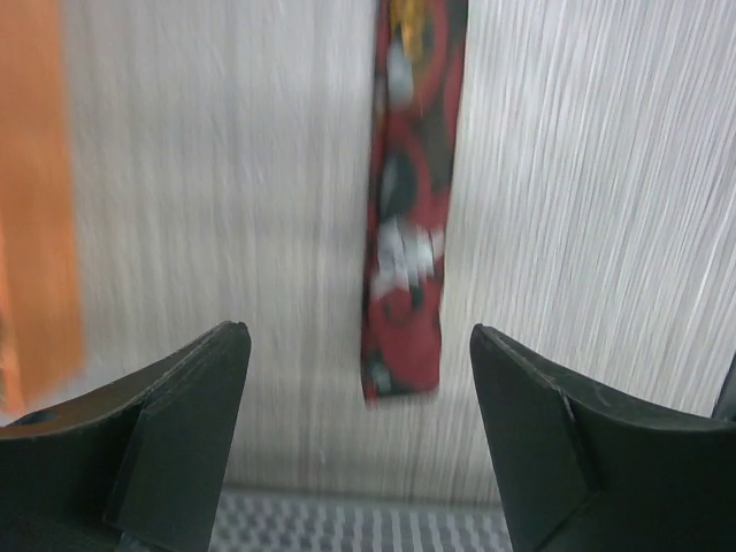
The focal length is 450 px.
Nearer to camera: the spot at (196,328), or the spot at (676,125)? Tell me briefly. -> The spot at (676,125), I think.
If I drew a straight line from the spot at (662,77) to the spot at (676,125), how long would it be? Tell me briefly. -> Approximately 23mm.
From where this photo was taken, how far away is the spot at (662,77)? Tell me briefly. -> Approximately 199mm.
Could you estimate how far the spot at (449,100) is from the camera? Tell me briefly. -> Around 192mm.
